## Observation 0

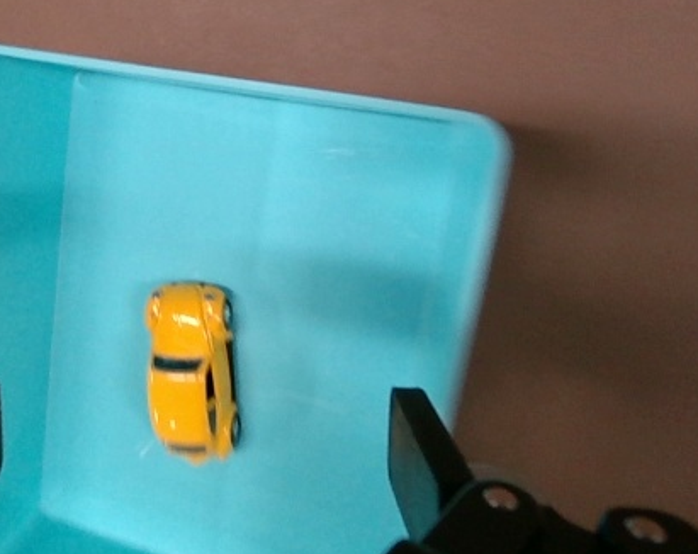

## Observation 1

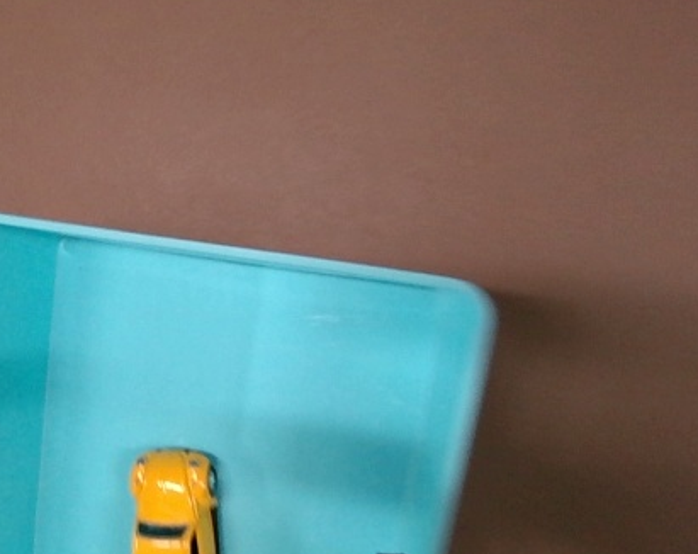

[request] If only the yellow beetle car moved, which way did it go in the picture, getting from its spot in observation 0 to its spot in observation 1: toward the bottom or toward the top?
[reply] toward the bottom
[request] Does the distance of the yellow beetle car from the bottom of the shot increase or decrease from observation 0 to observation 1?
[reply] decrease
